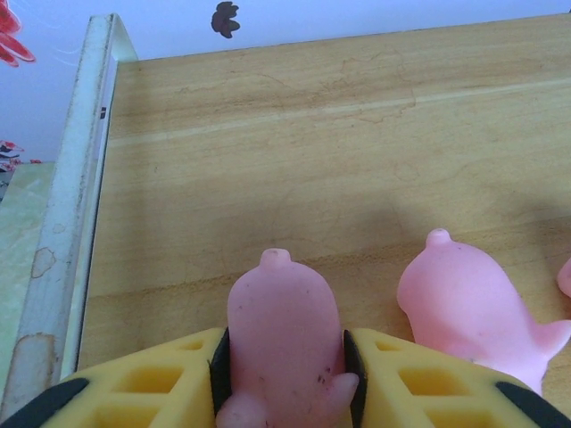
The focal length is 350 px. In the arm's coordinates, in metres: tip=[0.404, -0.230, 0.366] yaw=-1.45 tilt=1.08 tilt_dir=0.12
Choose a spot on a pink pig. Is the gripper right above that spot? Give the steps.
Pink pig: at (284, 339)
Spot straight below the gripper: (289, 323)
Gap right in the image ≈ -0.002 m
Gap up in the image ≈ -0.007 m
Image right, in the arm's axes = (cos(yaw), sin(yaw)) = (cos(-1.45), sin(-1.45)) = (0.121, -0.993)
Image up, in the arm's axes = (-sin(yaw), cos(yaw)) = (0.993, 0.121)
Move = gap right × image right + gap up × image up = -0.002 × (0.121, -0.993) + (-0.007) × (0.993, 0.121) = (-0.007, 0.001) m
Target = tip + move = (0.404, -0.230) + (-0.007, 0.001) = (0.397, -0.229) m
Length of the move = √((-0.007)² + 0.001²) = 0.007 m
Lined up (within 0.02 m)? 0.007 < 0.02, so yes
